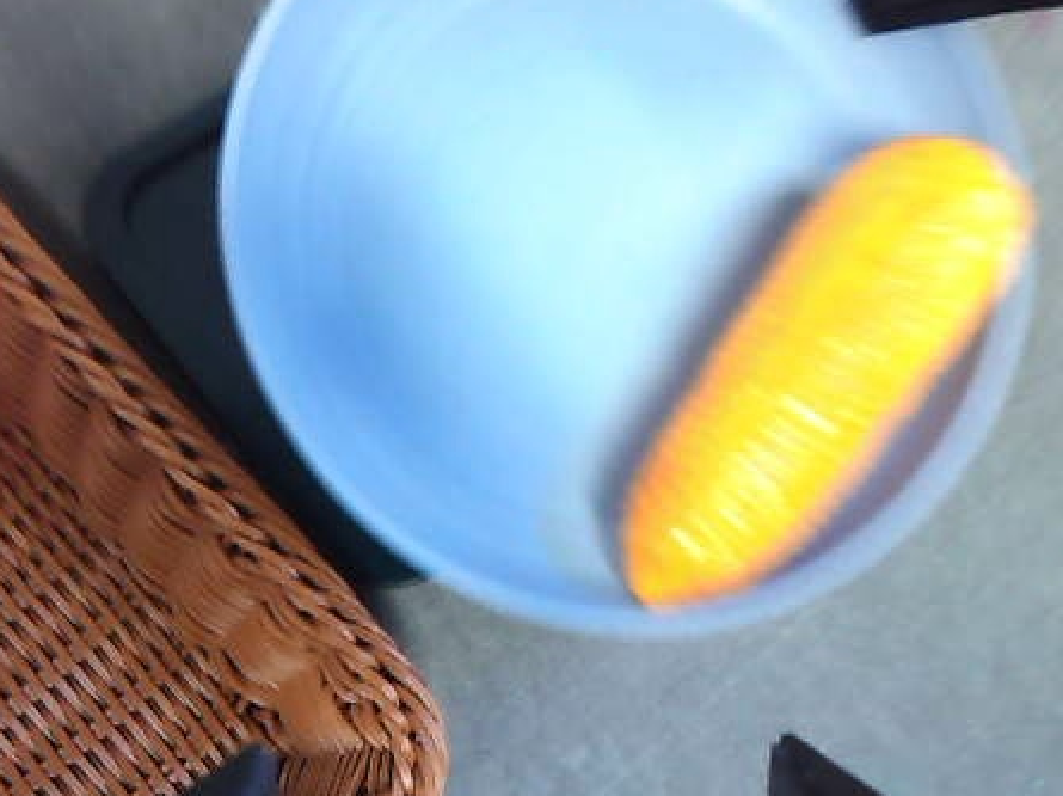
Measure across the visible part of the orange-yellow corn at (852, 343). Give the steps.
Real span ≈ 14.1 cm
Opposite edges: (677, 606), (982, 148)
Span in pixels = √((982 − 677)² + (606 − 148)²) = 550 px
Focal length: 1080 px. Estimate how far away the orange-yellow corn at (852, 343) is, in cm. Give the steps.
Distance from the camera = focal length × real span / span in pixels = 1080 × 14.1 / 550 = 27.7 cm
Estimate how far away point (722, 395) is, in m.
0.288
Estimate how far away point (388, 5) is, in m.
0.295
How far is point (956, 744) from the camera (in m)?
0.349
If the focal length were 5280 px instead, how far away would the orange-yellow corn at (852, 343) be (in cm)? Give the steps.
Distance from the camera = focal length × real span / span in pixels = 5280 × 14.1 / 550 = 135.4 cm
